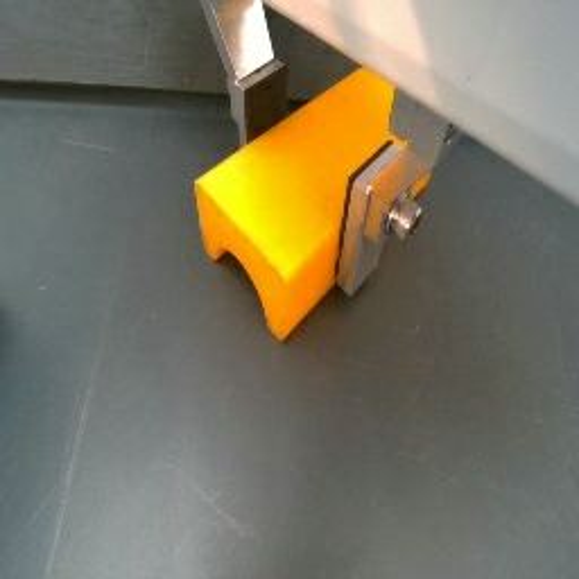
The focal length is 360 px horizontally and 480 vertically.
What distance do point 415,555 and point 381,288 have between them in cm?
7.3

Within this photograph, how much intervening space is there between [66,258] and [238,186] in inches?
3.00

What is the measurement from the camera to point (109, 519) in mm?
101

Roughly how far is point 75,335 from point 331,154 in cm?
10.7

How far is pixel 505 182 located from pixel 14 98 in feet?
0.859

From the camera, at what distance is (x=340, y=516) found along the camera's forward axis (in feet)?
0.344

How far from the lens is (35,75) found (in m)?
0.183

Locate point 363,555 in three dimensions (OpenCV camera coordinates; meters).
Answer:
(0.023, 0.057, 0.100)

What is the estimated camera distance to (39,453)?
10.8cm

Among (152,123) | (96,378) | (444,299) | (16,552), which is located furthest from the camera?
(152,123)

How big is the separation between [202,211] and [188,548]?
0.281 ft

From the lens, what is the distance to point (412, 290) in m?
0.145

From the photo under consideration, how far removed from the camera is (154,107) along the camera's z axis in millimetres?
192

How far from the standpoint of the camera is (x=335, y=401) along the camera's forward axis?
121 mm

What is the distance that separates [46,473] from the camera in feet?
0.346

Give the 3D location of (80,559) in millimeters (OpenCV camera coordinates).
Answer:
(-56, 55, 96)

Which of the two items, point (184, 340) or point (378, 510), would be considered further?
point (184, 340)

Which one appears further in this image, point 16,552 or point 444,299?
point 444,299

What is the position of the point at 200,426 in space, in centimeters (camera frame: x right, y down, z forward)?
(-2.7, 3.3, 11.5)

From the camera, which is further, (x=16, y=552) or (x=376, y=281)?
(x=376, y=281)

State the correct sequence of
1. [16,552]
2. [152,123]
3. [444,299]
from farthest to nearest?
[152,123] → [444,299] → [16,552]

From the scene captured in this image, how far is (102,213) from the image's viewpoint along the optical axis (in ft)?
0.509

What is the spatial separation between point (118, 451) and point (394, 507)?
0.282 feet
